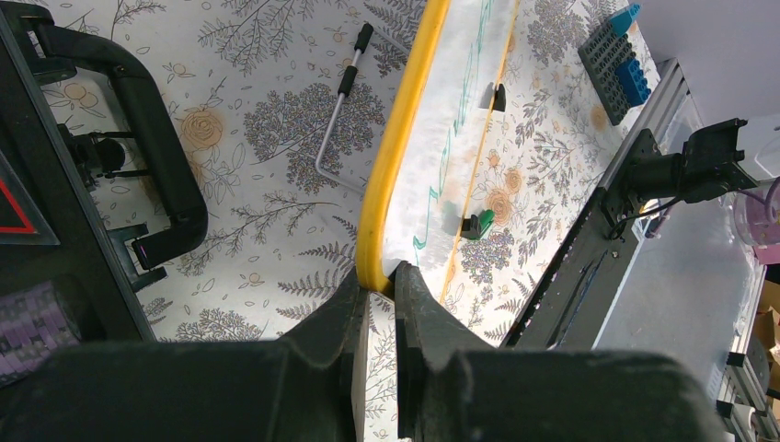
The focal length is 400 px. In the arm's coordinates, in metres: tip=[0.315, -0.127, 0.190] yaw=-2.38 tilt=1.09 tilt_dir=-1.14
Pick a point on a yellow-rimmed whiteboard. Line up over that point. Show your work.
Yellow-rimmed whiteboard: at (418, 189)
Where the gripper would land: (264, 274)
Gap right in the picture ~ 0.013 m
Gap up in the picture ~ 0.034 m
Picture right, in the arm's axes = (cos(yaw), sin(yaw)) = (cos(-2.38), sin(-2.38)) = (-0.724, -0.690)
Picture up, in the arm's axes = (-sin(yaw), cos(yaw)) = (0.690, -0.724)
Move = gap right * picture right + gap up * picture up = 0.013 * (-0.724, -0.690) + 0.034 * (0.690, -0.724) = (0.014, -0.034) m
Target = tip + move = (0.315, -0.127) + (0.014, -0.034) = (0.329, -0.161) m
Length of the move = sqrt(0.014**2 + (-0.034)**2) = 0.037 m
Already lined up (within 0.02 m)? 0.037 >= 0.02, so no
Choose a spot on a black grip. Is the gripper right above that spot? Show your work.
Black grip: at (366, 31)
Where the gripper would land: (264, 274)
Gap right in the picture ~ 0.080 m
Gap up in the picture ~ 0.220 m
Picture right, in the arm's axes = (cos(yaw), sin(yaw)) = (cos(-2.38), sin(-2.38)) = (-0.724, -0.690)
Picture up, in the arm's axes = (-sin(yaw), cos(yaw)) = (0.690, -0.724)
Move = gap right * picture right + gap up * picture up = 0.080 * (-0.724, -0.690) + 0.220 * (0.690, -0.724) = (0.094, -0.214) m
Target = tip + move = (0.315, -0.127) + (0.094, -0.214) = (0.409, -0.341) m
Length of the move = sqrt(0.094**2 + (-0.214)**2) = 0.234 m
Lined up (within 0.02 m)? 0.234 >= 0.02, so no
